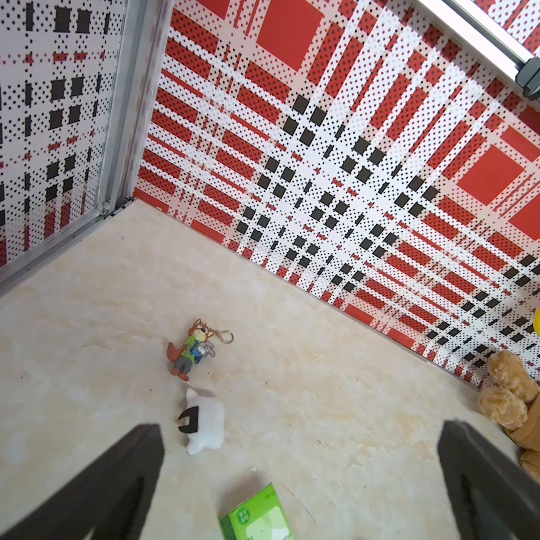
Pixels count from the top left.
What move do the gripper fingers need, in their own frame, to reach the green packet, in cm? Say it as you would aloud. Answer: left by four centimetres, down by twenty-four centimetres, forward by nine centimetres
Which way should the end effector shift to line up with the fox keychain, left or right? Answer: left
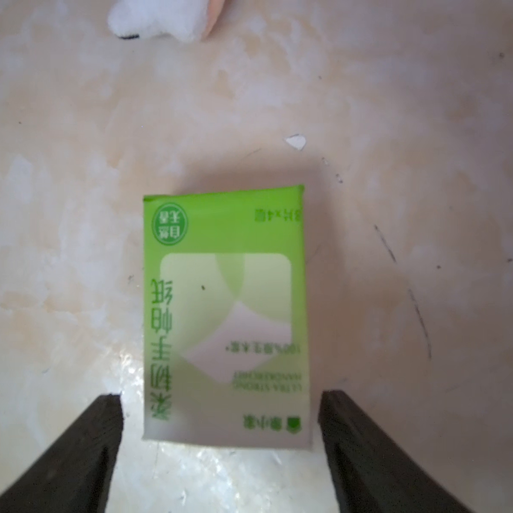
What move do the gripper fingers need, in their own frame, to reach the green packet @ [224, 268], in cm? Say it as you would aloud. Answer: right by zero centimetres, up by five centimetres, forward by one centimetre
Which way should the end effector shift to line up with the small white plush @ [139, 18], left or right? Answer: left
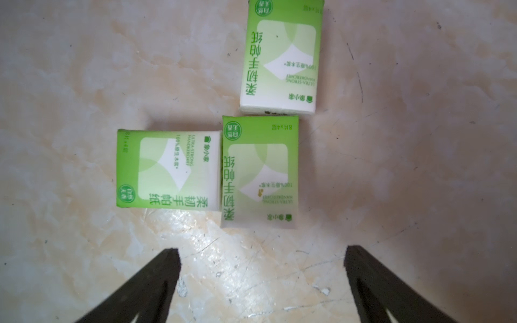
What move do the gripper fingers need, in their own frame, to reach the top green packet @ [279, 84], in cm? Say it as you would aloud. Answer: right by one centimetre, up by eight centimetres, forward by seven centimetres
